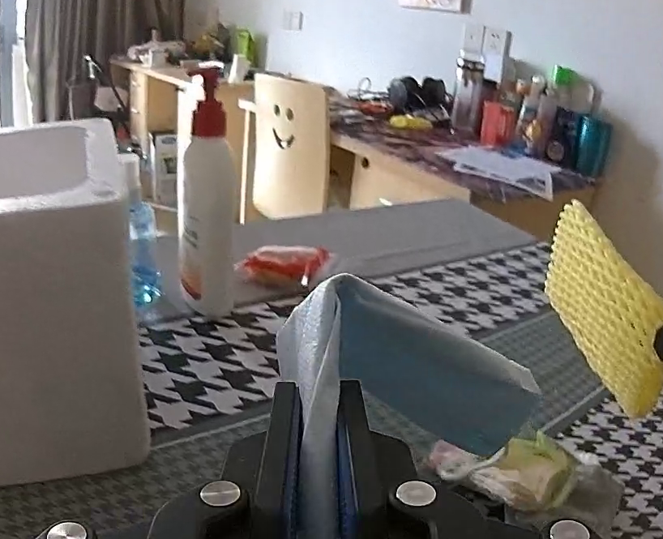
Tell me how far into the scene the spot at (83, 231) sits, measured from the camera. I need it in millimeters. roughly 183 millimeters
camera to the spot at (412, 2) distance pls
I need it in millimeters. roughly 1552 millimeters
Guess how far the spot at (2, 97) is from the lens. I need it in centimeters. roughly 290.5 centimeters
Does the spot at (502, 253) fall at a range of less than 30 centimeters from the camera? no
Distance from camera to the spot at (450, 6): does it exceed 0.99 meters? yes
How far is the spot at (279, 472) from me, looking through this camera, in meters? roughly 0.085 meters
